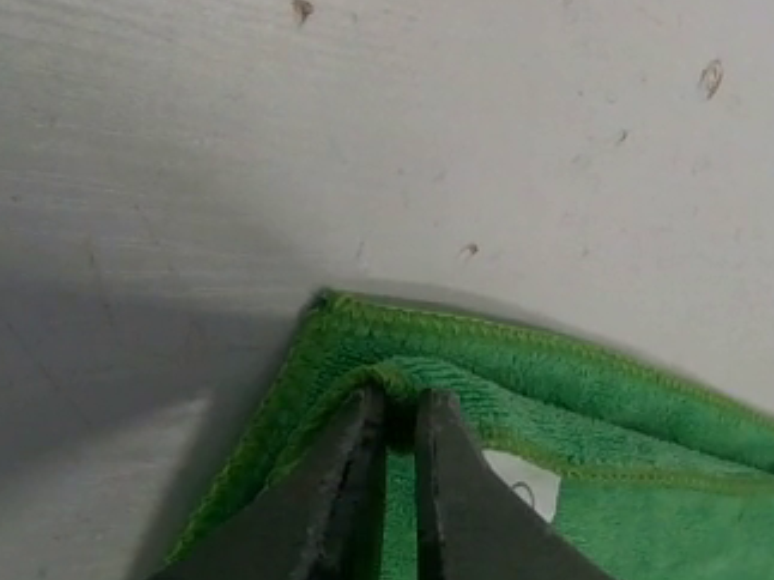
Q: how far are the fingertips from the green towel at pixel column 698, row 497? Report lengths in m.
0.126 m.
